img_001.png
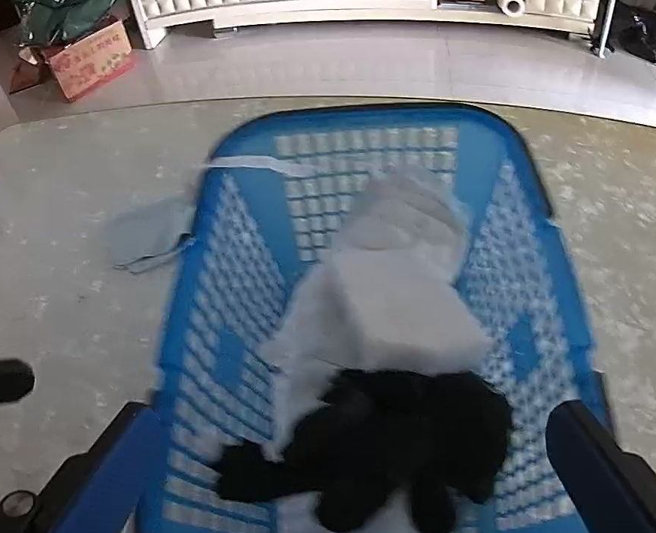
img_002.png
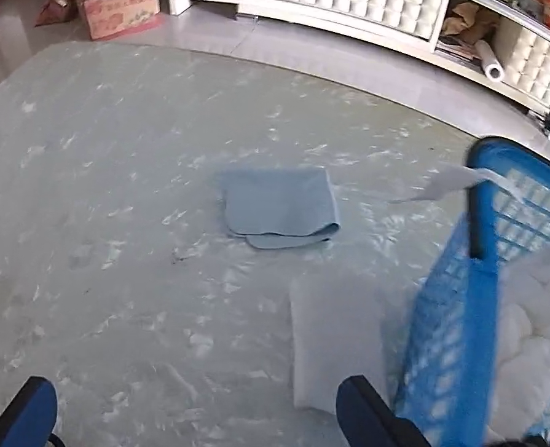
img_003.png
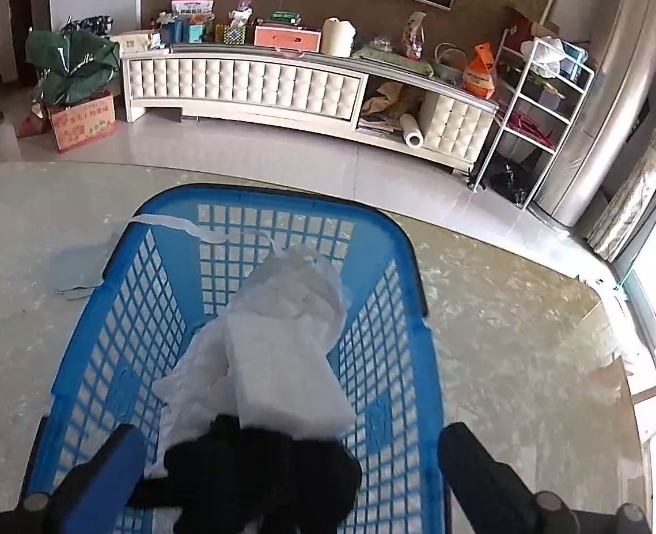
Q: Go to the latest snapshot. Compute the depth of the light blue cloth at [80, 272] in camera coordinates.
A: 12.2 inches
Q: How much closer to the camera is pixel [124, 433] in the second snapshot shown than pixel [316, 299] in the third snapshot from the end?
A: 3.7 inches
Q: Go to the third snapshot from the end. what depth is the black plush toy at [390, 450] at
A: 7.6 inches
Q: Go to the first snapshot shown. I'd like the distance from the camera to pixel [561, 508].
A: 6.2 inches
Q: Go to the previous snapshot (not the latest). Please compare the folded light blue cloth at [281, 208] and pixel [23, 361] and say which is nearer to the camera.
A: Pixel [23, 361]
